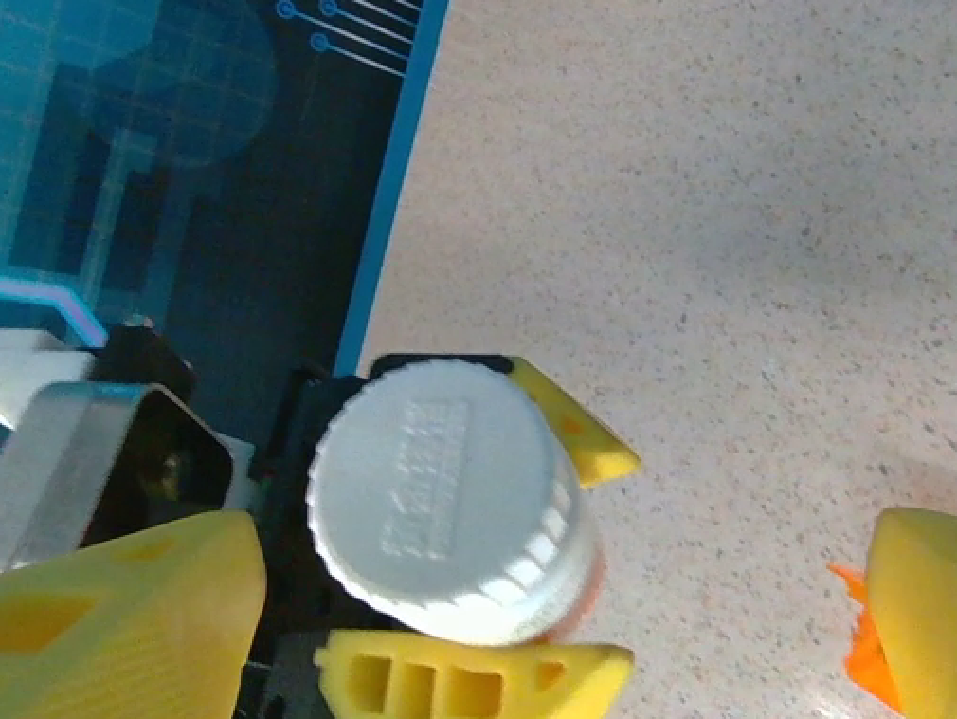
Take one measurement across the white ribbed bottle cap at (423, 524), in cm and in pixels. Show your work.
True size ≈ 4.0 cm
Edge pixels: (330, 571), (564, 454)
Size in pixels = √((564 − 330)² + (571 − 454)²) = 262 px
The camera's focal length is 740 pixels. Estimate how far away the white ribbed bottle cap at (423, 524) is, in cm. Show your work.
Distance = focal length × true size ÷ size in pixels = 740 × 4.0 ÷ 262 = 11.3 cm
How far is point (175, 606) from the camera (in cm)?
7.3
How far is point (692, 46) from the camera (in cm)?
45.7
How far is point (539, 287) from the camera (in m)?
0.53
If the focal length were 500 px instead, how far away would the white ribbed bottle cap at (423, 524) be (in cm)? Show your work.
Distance = focal length × true size ÷ size in pixels = 500 × 4.0 ÷ 262 = 7.6 cm
